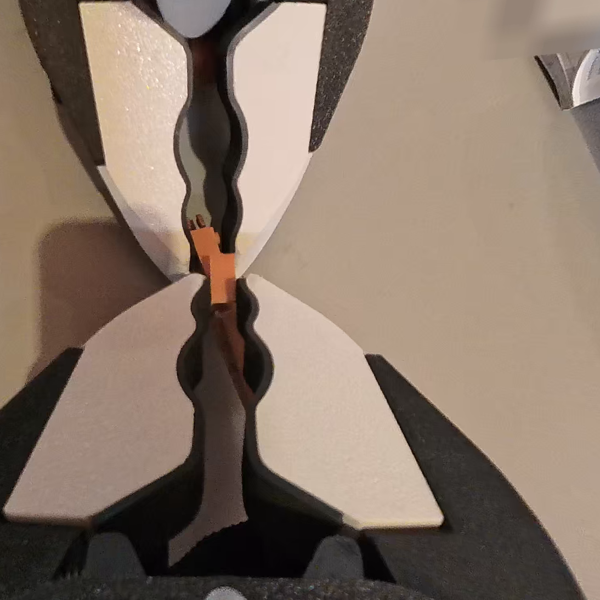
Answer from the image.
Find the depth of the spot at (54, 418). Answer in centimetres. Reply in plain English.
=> The distance between the lens and the spot at (54, 418) is 7.1 centimetres.
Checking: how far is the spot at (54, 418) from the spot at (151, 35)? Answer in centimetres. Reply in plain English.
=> The actual distance between the spot at (54, 418) and the spot at (151, 35) is close to 10.0 centimetres.
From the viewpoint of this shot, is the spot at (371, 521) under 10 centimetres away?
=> Yes.
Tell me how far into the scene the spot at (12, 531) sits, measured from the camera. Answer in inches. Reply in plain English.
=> Seen from the camera, the spot at (12, 531) lies at a depth of 2.1 inches.
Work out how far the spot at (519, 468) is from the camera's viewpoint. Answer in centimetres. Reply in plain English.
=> From the lens, the spot at (519, 468) is about 21.3 centimetres away.
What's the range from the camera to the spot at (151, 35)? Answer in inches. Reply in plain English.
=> Along the camera's viewing axis, the spot at (151, 35) is 4.5 inches out.
